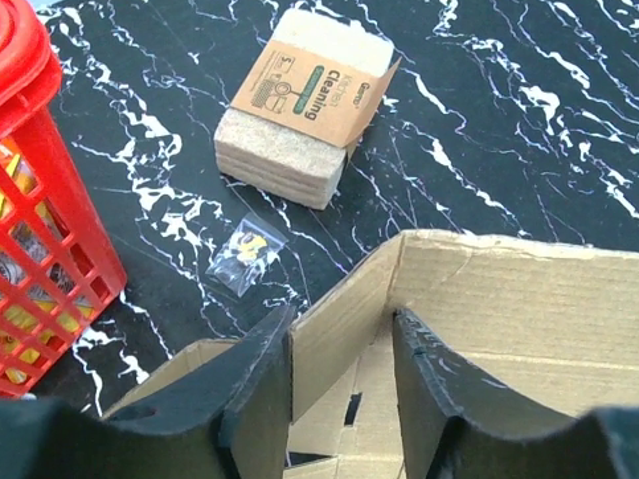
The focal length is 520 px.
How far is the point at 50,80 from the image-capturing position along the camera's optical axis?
7.66 inches

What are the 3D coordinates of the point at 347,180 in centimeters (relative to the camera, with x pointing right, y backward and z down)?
(2.4, -44.0, -5.0)

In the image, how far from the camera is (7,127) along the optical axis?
188 mm

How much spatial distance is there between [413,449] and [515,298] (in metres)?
0.057

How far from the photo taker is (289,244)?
0.415 m

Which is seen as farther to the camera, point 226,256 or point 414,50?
point 414,50

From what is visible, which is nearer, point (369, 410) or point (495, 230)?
point (369, 410)

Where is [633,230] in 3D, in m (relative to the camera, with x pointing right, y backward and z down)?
(0.270, -0.427, -0.008)

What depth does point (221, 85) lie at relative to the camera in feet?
1.572

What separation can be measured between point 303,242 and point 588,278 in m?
0.296

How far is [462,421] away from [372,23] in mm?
511

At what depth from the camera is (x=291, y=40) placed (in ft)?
1.424

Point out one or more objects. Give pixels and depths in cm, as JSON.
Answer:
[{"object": "tiny plastic bag", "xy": [246, 254], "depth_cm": 40.3}, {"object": "paper box", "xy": [560, 314], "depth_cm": 14.1}]

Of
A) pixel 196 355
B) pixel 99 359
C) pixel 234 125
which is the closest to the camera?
pixel 196 355

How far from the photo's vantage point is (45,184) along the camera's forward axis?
0.789ft

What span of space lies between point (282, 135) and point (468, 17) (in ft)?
0.876

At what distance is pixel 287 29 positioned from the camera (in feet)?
1.440

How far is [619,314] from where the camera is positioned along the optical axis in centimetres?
14.0
